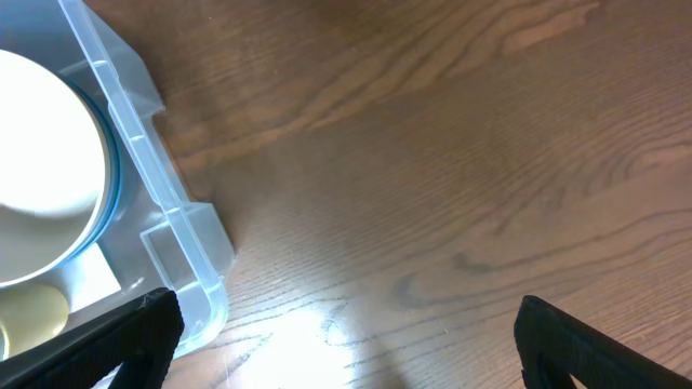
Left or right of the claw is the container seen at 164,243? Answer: Left, I think.
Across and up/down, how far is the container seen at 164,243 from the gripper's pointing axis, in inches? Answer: Shift 7.0 inches to the left and 4.6 inches down.
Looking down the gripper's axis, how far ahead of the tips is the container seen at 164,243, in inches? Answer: The container seen at 164,243: 8.6 inches.
